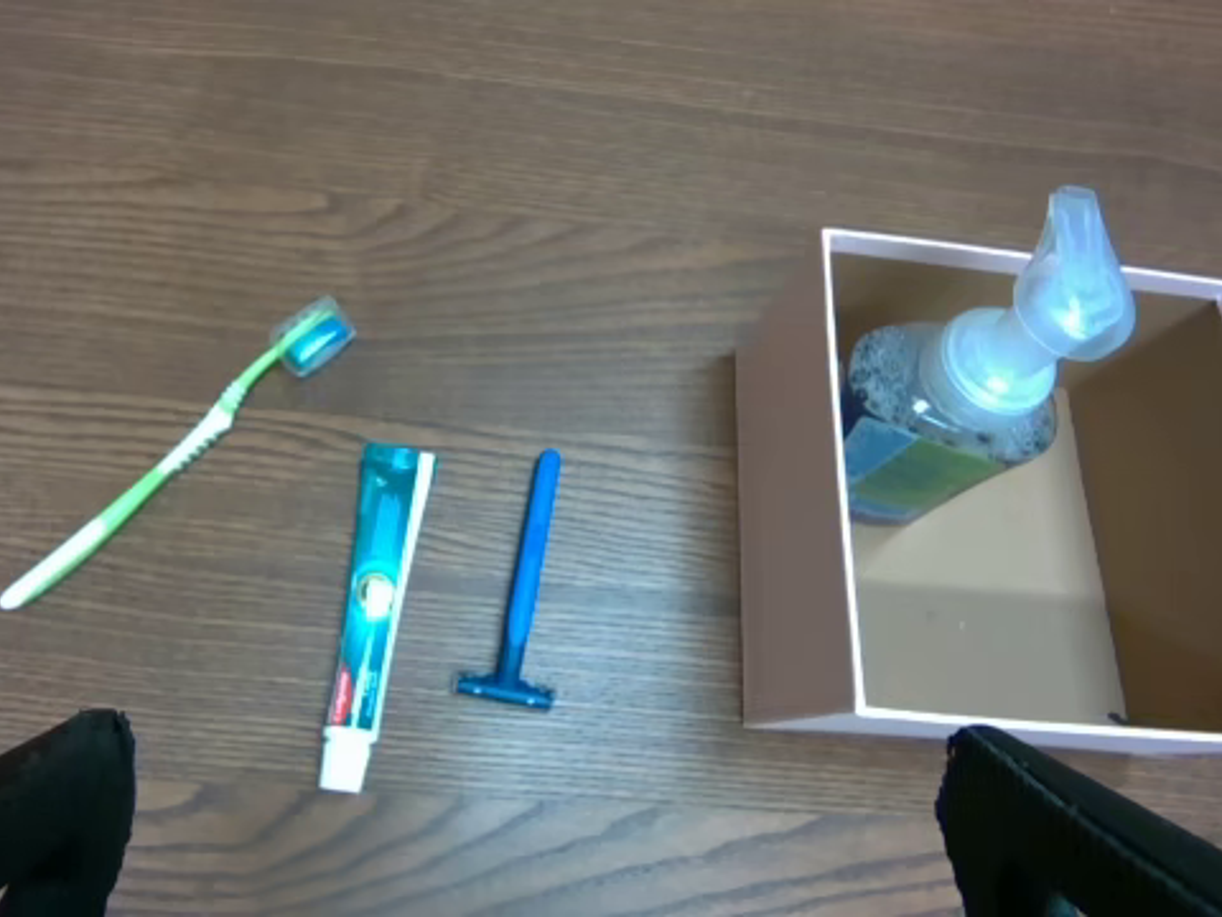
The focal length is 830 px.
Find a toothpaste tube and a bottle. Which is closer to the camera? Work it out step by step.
Toothpaste tube: pixel (395, 469), depth ≈ 36.9 cm
Bottle: pixel (950, 383), depth ≈ 29.0 cm
Comparison: 29.0 < 36.9
Closer to the camera: bottle
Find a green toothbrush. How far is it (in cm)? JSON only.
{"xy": [311, 340], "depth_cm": 38.1}
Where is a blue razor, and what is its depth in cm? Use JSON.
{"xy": [502, 686], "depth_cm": 33.9}
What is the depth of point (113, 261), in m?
0.40
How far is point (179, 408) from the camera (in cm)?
37.4
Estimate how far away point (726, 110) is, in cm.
47.8
